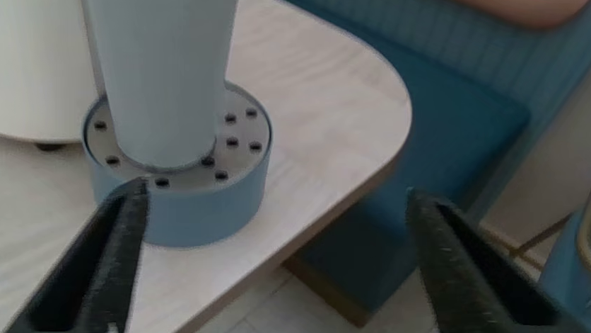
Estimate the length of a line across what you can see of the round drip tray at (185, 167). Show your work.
Actual size ≈ 10.3 cm
Edge pixels: (92, 178), (268, 158)
Size in the image = sqrt((268 - 92)^2 + (178 - 158)^2) = 177 px
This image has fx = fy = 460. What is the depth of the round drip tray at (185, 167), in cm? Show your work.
Distance = focal length * actual size / size in the image = 460 * 10.3 / 177 = 26.8 cm
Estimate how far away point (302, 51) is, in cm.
45.7
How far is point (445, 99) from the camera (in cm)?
96.7
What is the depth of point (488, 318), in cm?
8.8
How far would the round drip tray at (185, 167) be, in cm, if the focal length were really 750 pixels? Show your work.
Distance = focal length * actual size / size in the image = 750 * 10.3 / 177 = 43.6 cm
